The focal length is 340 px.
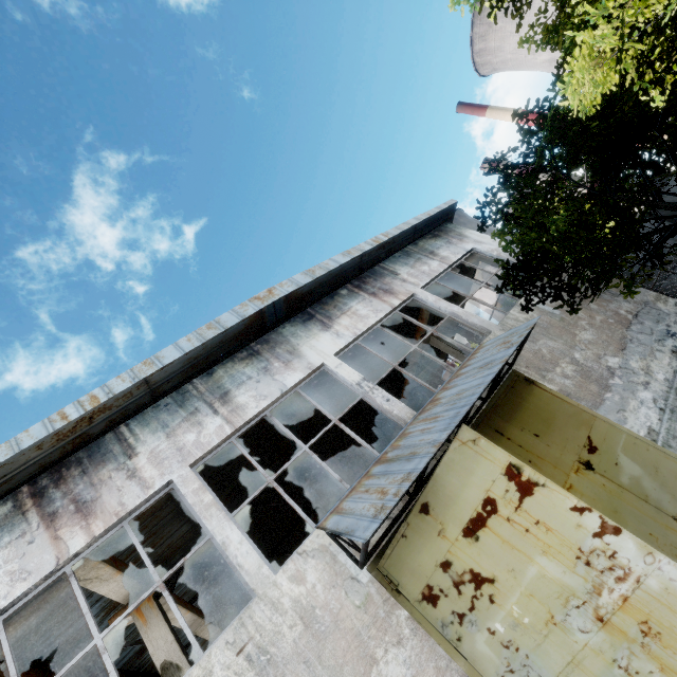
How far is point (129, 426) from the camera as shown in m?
7.23

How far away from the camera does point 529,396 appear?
786 cm

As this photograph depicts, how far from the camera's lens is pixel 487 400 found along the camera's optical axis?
7.65 meters

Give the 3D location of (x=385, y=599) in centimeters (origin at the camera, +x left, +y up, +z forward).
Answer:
(-71, -395, 512)

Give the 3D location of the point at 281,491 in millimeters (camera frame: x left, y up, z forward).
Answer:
(1075, -2903, 6430)

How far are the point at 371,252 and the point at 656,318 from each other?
8.69 metres

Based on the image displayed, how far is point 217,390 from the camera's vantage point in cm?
794

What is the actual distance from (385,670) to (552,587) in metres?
2.49

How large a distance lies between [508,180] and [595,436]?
22.4ft

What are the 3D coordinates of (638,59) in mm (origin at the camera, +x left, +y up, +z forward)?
(-5783, 5375, 6527)

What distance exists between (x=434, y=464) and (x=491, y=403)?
7.19 ft

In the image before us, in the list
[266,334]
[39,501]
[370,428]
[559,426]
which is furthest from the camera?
[370,428]

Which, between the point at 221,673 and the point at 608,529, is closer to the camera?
the point at 608,529

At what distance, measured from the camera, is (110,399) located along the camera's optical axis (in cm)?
691

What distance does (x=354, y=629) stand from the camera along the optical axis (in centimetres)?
487

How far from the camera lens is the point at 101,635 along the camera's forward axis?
4.92 meters

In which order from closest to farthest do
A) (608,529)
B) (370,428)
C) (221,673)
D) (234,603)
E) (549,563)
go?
(608,529) < (549,563) < (221,673) < (234,603) < (370,428)

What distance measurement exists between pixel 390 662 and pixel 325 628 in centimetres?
97

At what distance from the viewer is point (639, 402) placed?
306 inches

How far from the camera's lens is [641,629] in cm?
364

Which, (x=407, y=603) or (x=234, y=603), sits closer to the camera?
(x=407, y=603)

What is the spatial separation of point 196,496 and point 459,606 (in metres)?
4.61
